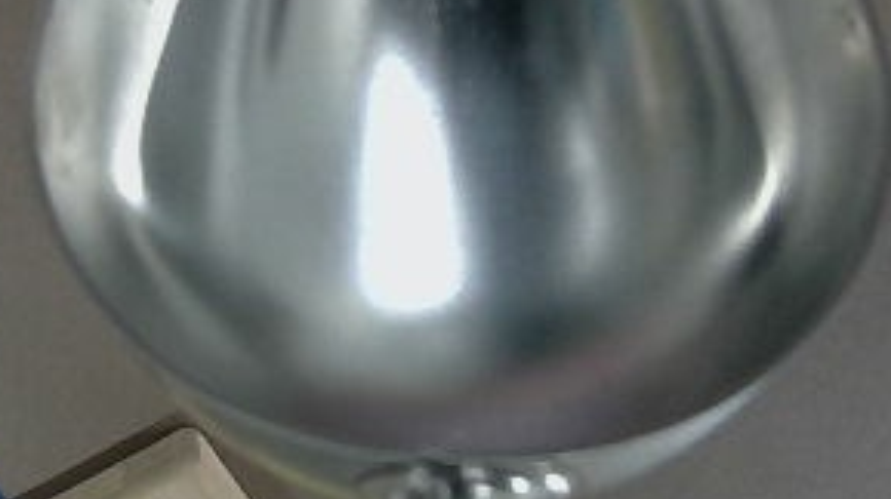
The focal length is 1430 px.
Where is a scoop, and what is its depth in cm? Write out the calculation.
Pixel: (460, 78)
Opposite edges: (174, 380), (887, 88)
Apparent size = √((887 − 174)² + (380 − 88)²) = 770 px
Actual size ≈ 6.9 cm
Distance = focal length × actual size / apparent size = 1430 × 6.9 / 770 = 12.8 cm
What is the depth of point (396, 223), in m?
0.120
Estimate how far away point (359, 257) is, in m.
0.120
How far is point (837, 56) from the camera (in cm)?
12.7
